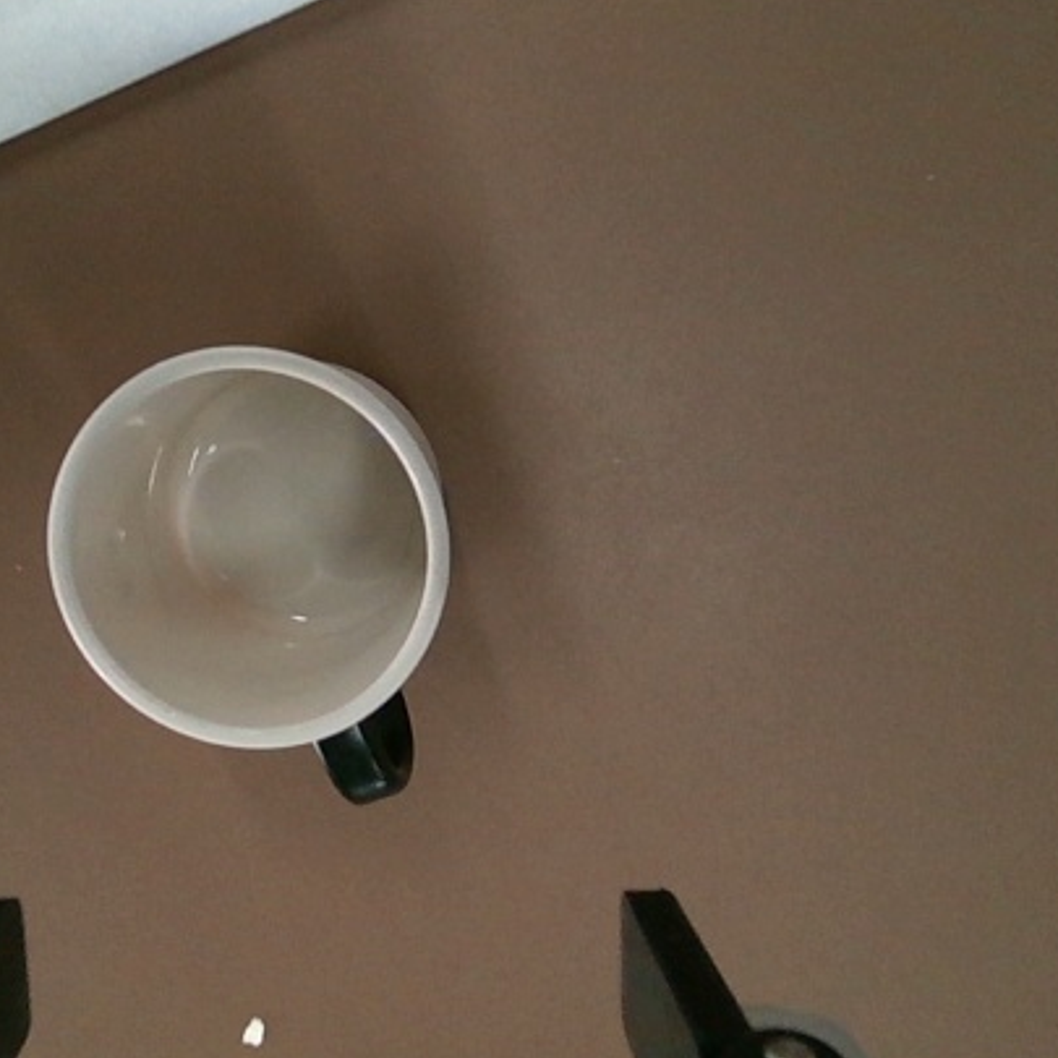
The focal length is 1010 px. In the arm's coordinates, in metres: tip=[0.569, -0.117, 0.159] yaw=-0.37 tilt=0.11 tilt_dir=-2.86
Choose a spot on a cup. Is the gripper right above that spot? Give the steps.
Cup: pixel (249, 534)
Spot straight below the gripper: (380, 701)
Gap right in the image ~ -0.046 m
Gap up in the image ~ 0.034 m
Image right, in the arm's axes = (cos(yaw), sin(yaw)) = (cos(-0.37), sin(-0.37)) = (0.932, -0.362)
Image up, in the arm's axes = (-sin(yaw), cos(yaw)) = (0.362, 0.932)
Move = gap right * image right + gap up * image up = -0.046 * (0.932, -0.362) + 0.034 * (0.362, 0.932) = (-0.031, 0.048) m
New position = tip + move = (0.569, -0.117) + (-0.031, 0.048) = (0.538, -0.069) m
Distance to move = sqrt((-0.031)**2 + 0.048**2) = 0.057 m
Lined up (within 0.02 m)? 0.057 >= 0.02, so no
